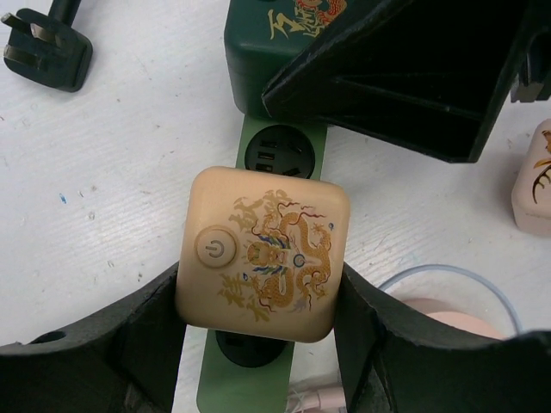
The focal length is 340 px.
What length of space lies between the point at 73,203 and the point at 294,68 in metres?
0.16

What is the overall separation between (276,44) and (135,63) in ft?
0.41

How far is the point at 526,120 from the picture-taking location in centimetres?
22.8

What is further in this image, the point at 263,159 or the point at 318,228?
the point at 263,159

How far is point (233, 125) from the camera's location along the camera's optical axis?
207 mm

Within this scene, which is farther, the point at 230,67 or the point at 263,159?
the point at 263,159

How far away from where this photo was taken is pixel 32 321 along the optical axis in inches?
7.53

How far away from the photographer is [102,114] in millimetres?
199

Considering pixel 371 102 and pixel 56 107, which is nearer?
pixel 371 102

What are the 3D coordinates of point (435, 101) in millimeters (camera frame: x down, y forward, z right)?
(-33, 101, 47)

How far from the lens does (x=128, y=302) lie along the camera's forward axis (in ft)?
0.32

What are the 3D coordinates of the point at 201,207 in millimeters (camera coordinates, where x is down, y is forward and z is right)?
(0, 114, -27)

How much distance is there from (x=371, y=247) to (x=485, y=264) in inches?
3.14

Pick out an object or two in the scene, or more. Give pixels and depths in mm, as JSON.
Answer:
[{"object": "green socket strip", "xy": [284, 142], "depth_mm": 159}, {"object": "beige plug", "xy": [263, 251], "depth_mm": 113}]

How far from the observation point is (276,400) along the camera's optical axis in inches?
5.94

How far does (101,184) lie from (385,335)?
184 mm

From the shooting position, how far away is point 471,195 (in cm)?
22.2

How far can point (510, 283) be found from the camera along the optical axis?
22.3 centimetres
